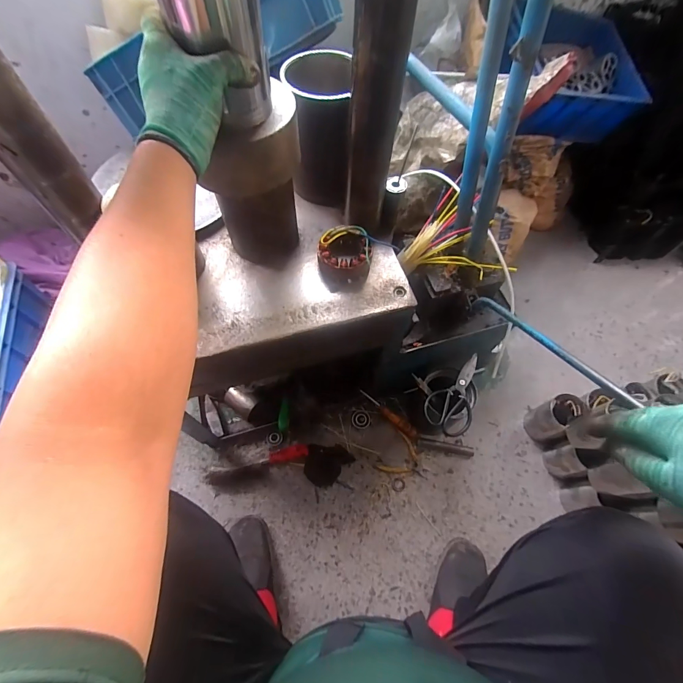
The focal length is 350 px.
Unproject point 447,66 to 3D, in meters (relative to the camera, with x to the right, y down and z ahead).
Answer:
(0.237, -0.615, 0.783)

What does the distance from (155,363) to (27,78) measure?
97.4 centimetres

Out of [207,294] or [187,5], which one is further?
[207,294]

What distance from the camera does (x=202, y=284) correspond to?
55.3 centimetres

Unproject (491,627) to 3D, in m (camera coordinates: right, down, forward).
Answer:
(0.179, 0.342, 0.421)

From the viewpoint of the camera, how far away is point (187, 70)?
11.99 inches

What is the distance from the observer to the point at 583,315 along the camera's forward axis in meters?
1.09

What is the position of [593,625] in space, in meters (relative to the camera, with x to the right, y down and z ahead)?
(0.269, 0.304, 0.375)

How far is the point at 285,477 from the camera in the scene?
32.91 inches

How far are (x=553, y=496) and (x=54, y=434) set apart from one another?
0.99m

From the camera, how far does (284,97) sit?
418 millimetres

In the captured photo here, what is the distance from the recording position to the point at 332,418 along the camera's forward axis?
2.939ft

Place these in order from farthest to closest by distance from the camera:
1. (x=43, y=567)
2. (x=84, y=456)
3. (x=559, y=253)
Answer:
(x=559, y=253) > (x=84, y=456) > (x=43, y=567)

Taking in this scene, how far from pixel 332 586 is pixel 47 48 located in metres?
1.27

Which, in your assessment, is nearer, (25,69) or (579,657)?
(579,657)

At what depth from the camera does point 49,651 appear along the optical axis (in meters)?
0.14

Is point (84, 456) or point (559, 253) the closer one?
point (84, 456)

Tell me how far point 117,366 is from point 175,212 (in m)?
0.15

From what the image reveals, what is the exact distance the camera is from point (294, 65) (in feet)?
1.74

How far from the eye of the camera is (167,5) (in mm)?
309

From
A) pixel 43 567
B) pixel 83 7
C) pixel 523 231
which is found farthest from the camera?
pixel 523 231

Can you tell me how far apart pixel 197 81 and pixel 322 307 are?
0.31m

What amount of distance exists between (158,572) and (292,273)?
1.441 ft
